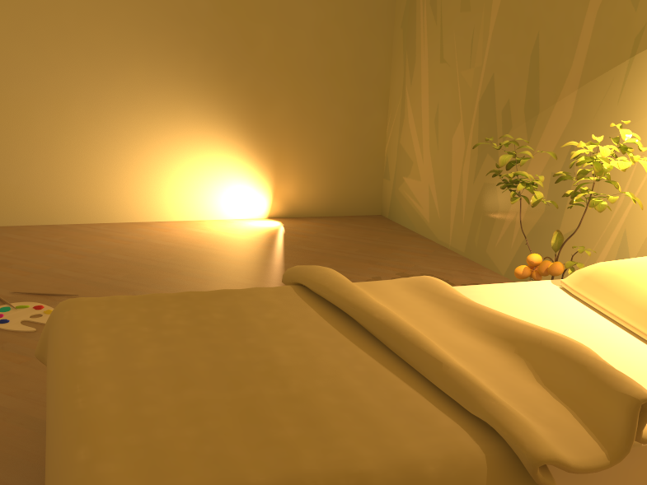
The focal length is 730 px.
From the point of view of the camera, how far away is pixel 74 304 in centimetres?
200

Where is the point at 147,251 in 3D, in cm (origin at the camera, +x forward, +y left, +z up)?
(418, 101, -5)

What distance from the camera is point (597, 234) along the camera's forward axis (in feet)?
11.0

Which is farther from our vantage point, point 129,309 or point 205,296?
point 205,296

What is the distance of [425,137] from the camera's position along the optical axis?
481 centimetres

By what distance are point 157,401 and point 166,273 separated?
2.35 metres

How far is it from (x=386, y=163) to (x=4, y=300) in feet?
9.83

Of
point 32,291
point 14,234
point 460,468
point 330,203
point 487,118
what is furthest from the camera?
point 330,203

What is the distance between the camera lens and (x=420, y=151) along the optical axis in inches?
192

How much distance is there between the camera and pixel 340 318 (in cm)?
202

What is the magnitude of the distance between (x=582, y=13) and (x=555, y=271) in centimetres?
132

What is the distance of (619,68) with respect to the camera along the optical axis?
3.18 metres

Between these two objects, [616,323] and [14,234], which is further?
[14,234]

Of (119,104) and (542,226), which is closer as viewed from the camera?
(542,226)

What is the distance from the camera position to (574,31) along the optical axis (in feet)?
11.3

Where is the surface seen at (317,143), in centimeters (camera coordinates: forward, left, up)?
(519, 4, 70)

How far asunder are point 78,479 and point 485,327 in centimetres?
112

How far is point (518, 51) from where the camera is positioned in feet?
12.6

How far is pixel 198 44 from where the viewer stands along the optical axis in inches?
187

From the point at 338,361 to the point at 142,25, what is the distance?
11.5 ft

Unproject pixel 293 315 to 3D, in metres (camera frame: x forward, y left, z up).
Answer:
(2.01, 0.08, -0.20)

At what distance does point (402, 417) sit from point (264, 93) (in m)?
3.80

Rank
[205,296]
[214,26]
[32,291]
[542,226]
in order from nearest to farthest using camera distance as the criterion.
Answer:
[205,296] < [32,291] < [542,226] < [214,26]
